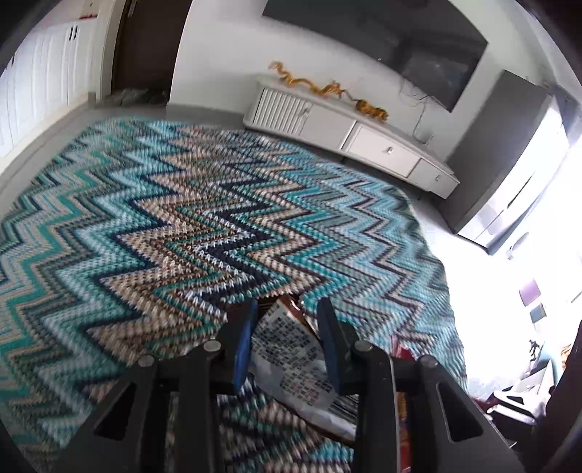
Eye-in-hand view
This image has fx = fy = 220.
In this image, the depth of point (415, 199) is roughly 1.678 m.
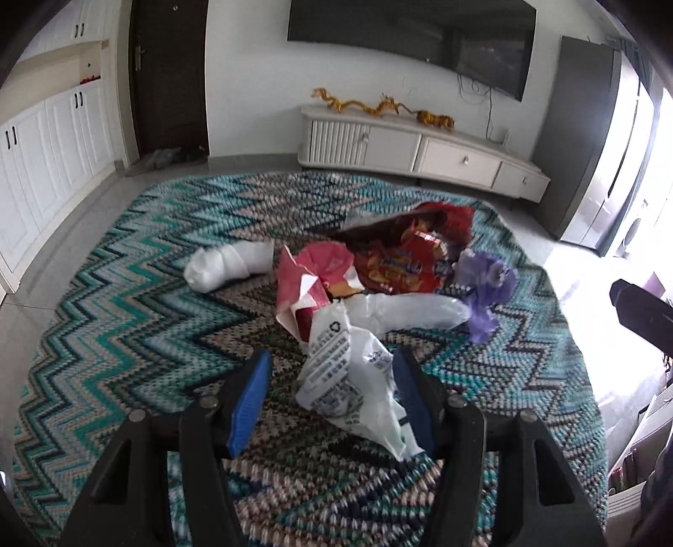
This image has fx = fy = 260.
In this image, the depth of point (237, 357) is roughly 0.163 m.
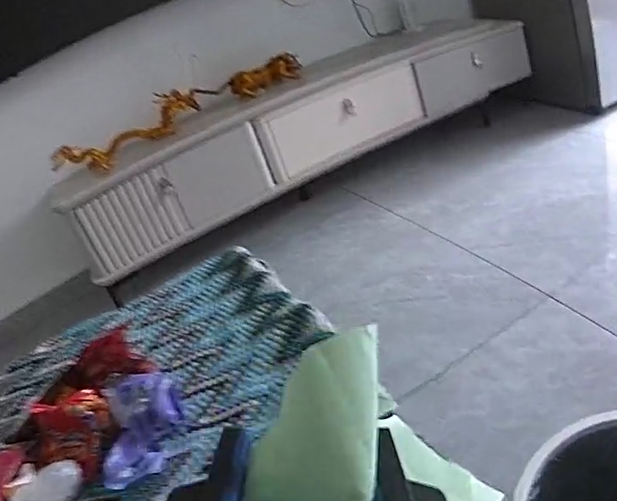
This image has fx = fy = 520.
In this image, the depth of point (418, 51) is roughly 1.708 m.
